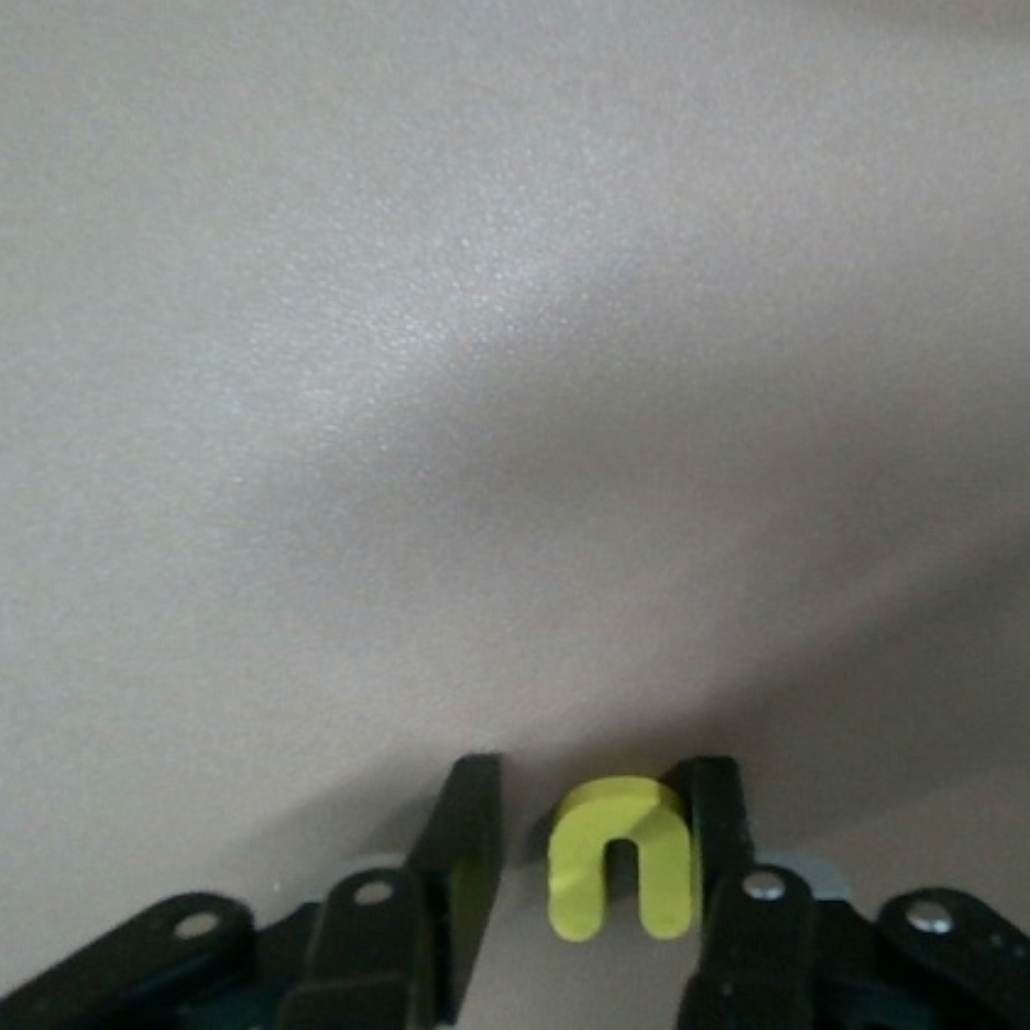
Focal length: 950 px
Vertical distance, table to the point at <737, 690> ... 0.0cm
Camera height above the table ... 15.1cm
